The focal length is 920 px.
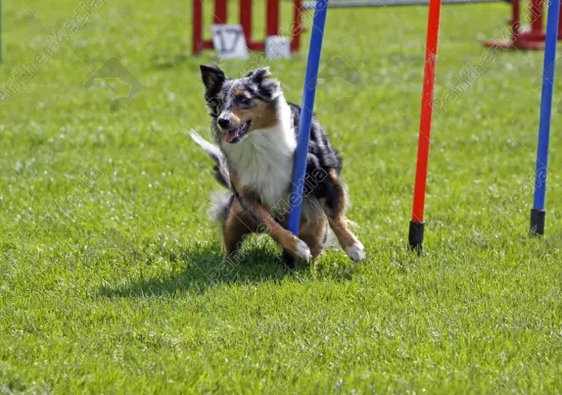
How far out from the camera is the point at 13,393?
3811 mm

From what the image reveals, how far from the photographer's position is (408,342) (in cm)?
442

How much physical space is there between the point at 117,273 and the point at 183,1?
60.3ft

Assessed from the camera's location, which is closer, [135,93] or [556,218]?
[556,218]

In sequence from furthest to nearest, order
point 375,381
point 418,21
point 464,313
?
point 418,21
point 464,313
point 375,381

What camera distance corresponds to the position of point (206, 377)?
13.2 feet

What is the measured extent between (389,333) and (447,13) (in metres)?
18.5

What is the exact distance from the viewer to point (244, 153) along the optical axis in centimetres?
562

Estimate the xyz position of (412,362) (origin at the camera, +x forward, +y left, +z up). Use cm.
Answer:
(420, -60, -75)

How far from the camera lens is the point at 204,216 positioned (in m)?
7.21

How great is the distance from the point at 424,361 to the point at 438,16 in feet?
7.79

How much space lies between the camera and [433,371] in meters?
4.07

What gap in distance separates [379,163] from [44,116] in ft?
14.5

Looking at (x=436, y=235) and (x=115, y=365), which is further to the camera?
(x=436, y=235)

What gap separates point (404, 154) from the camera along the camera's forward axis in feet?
30.6

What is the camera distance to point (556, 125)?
10.4 m

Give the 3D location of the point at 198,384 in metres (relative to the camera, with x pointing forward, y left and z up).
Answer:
(3.95, 0.36, -0.80)

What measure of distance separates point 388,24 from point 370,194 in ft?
39.8

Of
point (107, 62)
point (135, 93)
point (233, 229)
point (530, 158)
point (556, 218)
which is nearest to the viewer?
point (233, 229)

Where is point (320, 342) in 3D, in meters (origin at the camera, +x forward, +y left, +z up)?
(4.44, -0.19, -0.70)

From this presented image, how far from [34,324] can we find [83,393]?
1.00m

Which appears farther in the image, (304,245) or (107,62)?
(107,62)

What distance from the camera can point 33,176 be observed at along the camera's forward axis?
324 inches
